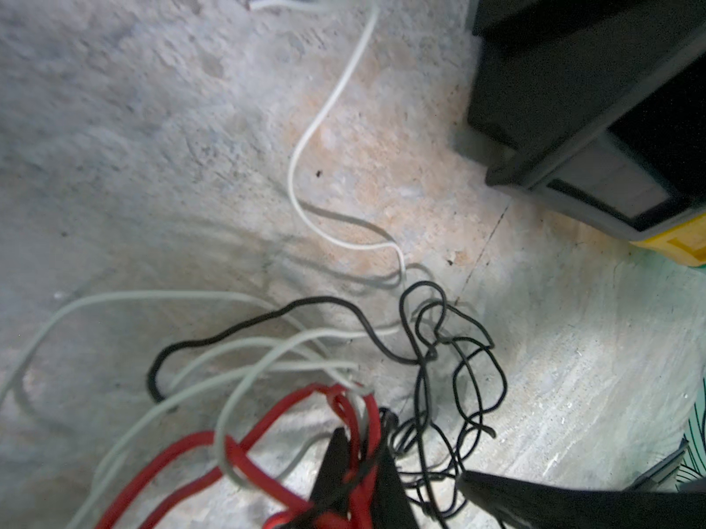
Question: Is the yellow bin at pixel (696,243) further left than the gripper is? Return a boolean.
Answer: false

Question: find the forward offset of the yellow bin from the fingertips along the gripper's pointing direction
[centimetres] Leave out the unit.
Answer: 9.8

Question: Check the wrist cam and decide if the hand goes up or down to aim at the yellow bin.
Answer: up

